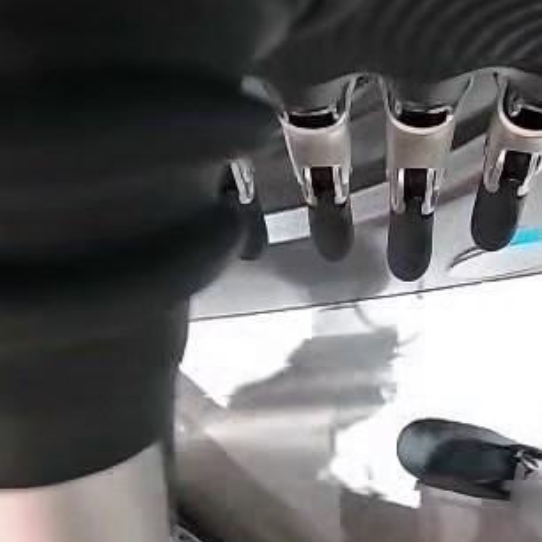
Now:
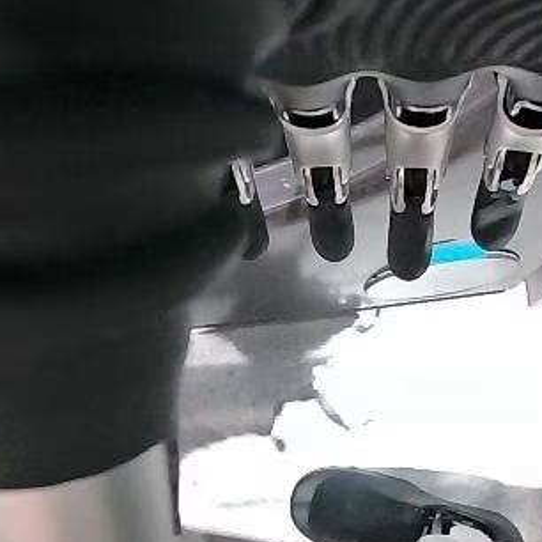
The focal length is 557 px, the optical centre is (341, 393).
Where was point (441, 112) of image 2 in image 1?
on the gripper
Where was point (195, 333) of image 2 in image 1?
[300, 315]
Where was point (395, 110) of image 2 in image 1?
on the gripper
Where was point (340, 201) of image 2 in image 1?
on the gripper
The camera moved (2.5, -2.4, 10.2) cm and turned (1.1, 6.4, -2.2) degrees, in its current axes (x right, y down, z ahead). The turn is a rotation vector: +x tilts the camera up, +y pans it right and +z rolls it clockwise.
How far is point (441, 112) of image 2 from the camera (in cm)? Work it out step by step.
Same point in image 1: it moves with the camera, so can't triangulate
Depth ≈ 12.4 cm
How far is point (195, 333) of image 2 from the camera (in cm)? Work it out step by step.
Same point in image 1: (300, 315)
Lens distortion: small
With the camera's turn undone = (300, 315) rotated by (-1.1, -6.4, 2.2) degrees = (240, 322)
Parallax in x = 240 - 195 = 45 px
Pixels from centre = 240 - 341 = -101 px
Depth = (focal length × move right - pixels from centre × move ahead) / parallax = (557 × 2.5 - (-101) × 10.2) / 45 = (1392.5 - (-1030.2)) / 45 = 2422.7 / 45 = 53.8 cm
